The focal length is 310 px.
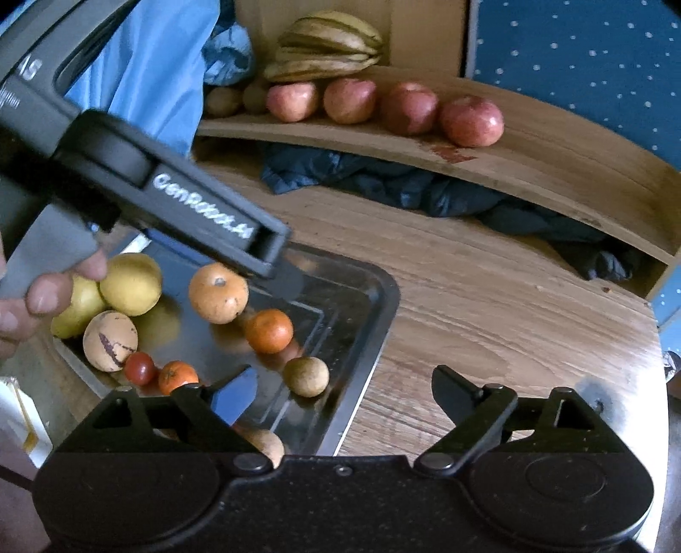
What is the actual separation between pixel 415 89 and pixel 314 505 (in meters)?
0.362

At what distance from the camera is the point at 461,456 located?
0.056m

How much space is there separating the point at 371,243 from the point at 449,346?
0.126 meters

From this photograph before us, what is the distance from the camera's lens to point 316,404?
19.8 centimetres

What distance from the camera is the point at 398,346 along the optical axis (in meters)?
0.227

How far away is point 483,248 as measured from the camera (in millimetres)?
294

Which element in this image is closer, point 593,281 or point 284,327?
point 284,327

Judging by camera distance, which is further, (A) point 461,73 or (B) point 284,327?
(A) point 461,73

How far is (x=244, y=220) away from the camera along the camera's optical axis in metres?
0.089

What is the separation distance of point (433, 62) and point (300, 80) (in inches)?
6.29

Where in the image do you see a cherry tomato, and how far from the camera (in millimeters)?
[139,369], 193 millimeters

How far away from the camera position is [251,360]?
221mm

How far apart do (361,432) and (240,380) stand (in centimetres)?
10.4

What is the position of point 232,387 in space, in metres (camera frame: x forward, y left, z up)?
(0.107, 0.040, -0.034)

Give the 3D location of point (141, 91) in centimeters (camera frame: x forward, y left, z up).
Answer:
(30.6, 27.7, 27.6)

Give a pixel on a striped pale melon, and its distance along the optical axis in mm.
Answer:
(109, 340), 188 mm

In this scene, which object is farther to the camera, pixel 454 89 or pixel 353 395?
pixel 454 89

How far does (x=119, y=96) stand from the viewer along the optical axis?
275mm

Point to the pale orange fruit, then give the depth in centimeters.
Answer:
(218, 292), 21.7 centimeters

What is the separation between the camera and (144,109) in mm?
321

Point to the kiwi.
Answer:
(305, 376)

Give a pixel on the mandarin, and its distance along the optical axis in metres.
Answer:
(268,331), 0.210 metres
